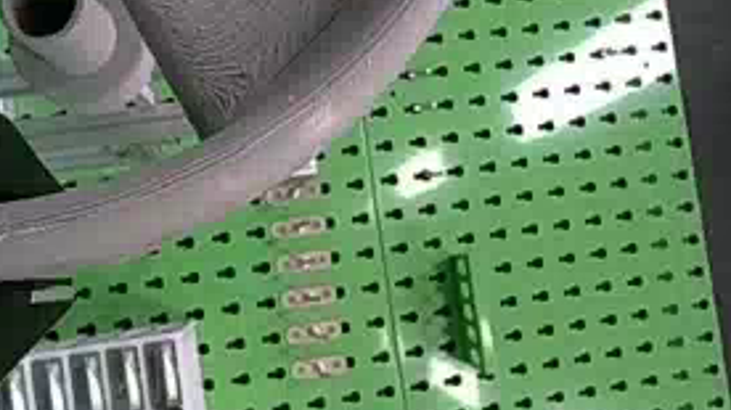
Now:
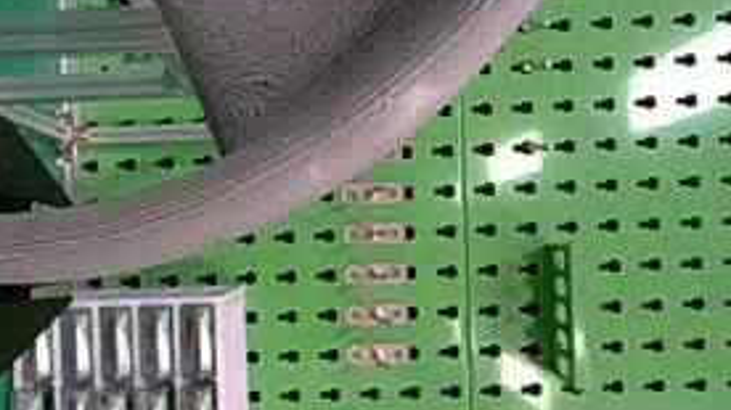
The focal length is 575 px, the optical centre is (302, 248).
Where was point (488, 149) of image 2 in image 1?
[393, 179]
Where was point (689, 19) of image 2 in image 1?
[539, 61]
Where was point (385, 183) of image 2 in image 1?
[309, 217]
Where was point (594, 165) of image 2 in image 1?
[481, 185]
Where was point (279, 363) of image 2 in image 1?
[232, 387]
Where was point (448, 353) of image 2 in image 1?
[380, 358]
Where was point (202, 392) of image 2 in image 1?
out of view
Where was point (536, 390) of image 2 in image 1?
[456, 380]
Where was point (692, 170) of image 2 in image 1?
[557, 182]
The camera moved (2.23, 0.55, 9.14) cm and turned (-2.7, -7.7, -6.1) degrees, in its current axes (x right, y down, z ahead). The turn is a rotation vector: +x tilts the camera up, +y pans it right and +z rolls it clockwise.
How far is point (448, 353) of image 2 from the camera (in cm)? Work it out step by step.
Match in image 1: (380, 358)
Lens distortion: small
Corrected for the turn = (380, 358) rotated by (2.7, 7.7, 6.1) degrees = (448, 345)
Disparity in y = 345 - 353 = -8 px, too small to triangulate
Depth: about 71.3 cm
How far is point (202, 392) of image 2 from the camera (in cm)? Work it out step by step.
Match in image 1: out of view, so can't triangulate
Depth: about 55.7 cm
